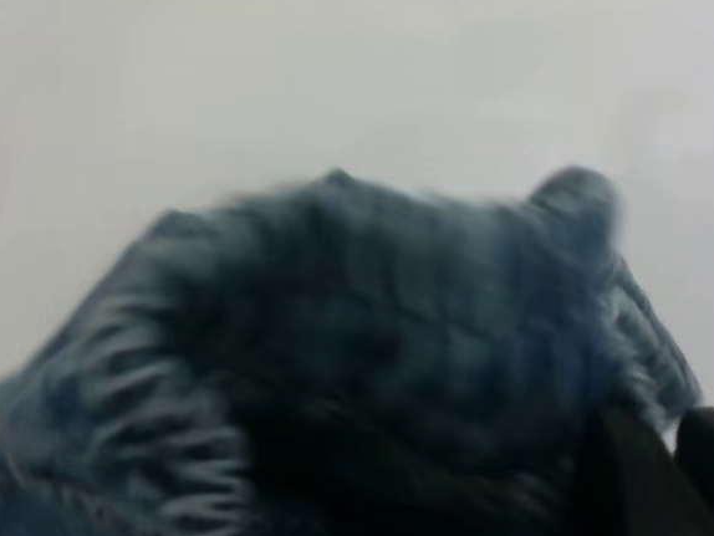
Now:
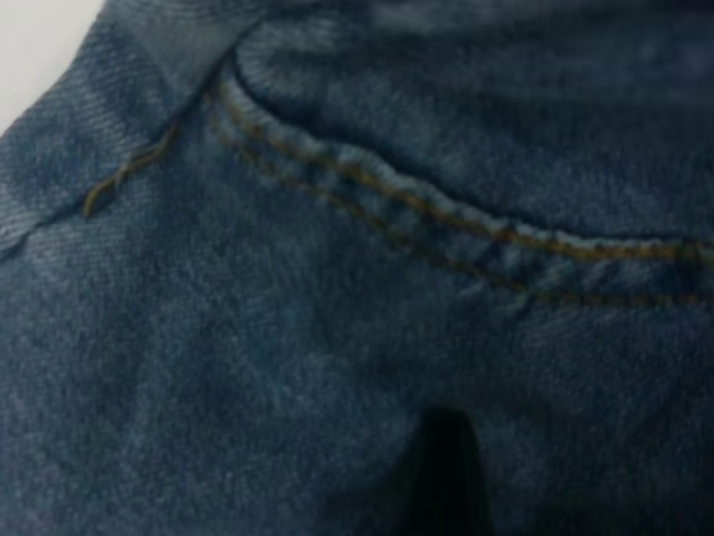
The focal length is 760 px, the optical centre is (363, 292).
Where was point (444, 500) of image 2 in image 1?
on the gripper
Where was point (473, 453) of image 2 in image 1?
on the gripper
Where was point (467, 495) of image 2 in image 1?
on the gripper
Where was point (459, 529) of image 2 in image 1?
on the gripper
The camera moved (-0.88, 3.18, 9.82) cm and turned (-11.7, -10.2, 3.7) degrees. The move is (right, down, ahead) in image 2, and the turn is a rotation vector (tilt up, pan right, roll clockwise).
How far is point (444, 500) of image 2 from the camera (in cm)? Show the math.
In image 1: it moves with the camera, so can't triangulate
Depth: about 9.7 cm
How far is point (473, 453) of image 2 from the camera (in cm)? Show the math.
In image 1: it moves with the camera, so can't triangulate
Depth: about 11.0 cm
